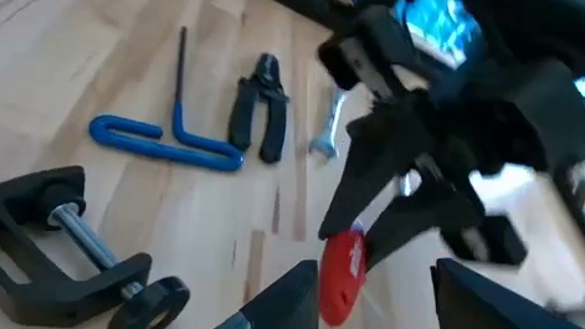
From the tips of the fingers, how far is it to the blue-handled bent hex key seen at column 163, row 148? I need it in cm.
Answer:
22.7
